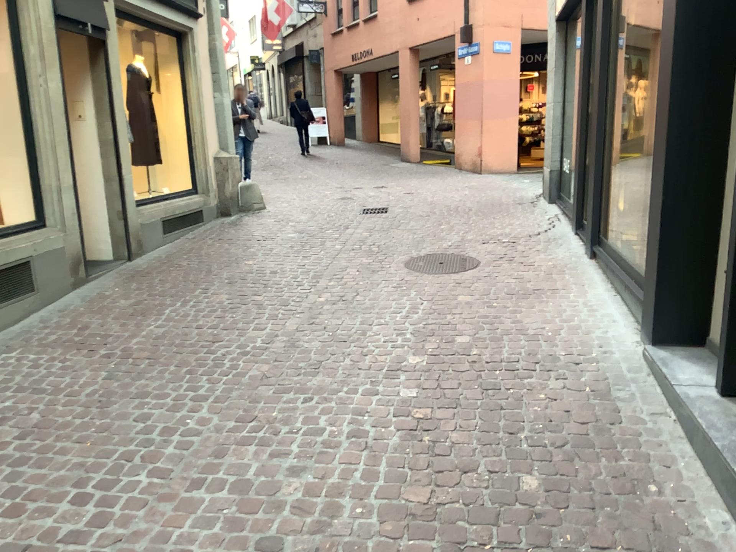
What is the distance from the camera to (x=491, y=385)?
3262 millimetres

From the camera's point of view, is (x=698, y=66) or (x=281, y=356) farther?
(x=281, y=356)

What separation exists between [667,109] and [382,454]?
2269mm

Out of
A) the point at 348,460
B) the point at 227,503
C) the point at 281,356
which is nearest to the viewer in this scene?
the point at 227,503

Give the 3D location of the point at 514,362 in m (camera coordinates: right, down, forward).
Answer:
(0.88, 0.50, 3.51)

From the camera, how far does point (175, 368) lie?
372 cm

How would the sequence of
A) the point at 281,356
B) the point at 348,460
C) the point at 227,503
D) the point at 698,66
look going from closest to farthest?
the point at 227,503 < the point at 348,460 < the point at 698,66 < the point at 281,356

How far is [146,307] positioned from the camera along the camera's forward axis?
4.87 meters

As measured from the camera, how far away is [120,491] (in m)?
2.55

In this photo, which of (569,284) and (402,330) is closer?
(402,330)

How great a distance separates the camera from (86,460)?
277cm

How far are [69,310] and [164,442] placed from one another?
2.54 m

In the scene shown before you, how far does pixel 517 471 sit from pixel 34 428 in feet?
7.70

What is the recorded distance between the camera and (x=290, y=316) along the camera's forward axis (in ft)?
14.9

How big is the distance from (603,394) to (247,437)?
1.79m

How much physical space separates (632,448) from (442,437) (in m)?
0.81

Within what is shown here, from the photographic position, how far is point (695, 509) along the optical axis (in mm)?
2236

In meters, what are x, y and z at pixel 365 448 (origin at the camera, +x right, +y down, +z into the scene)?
(0.02, 0.78, 2.77)

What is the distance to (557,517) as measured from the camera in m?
2.24

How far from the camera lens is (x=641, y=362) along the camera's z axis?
3.38 meters

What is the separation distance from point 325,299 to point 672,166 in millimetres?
2666

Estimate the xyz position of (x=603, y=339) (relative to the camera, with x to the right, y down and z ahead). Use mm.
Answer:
(1473, 383, 3707)
